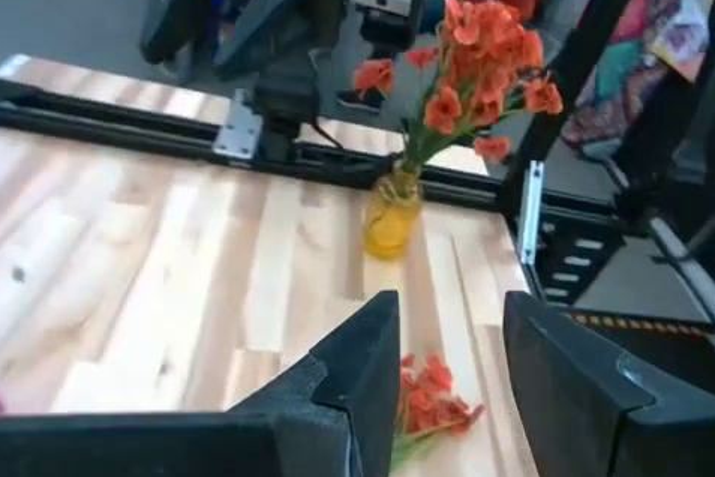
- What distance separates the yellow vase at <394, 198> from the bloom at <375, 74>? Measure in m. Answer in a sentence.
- Taking depth into account, the yellow vase at <394, 198> and the bloom at <375, 74> are 0.19 m apart.
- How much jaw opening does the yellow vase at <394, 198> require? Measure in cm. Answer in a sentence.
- The physical width of the yellow vase at <394, 198> comes out to 7 cm.
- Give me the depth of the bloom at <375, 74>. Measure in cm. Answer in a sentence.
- The estimated depth of the bloom at <375, 74> from the camera is 42 cm.
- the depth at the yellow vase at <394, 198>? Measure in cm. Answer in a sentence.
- Looking through the camera, the yellow vase at <394, 198> is about 58 cm away.
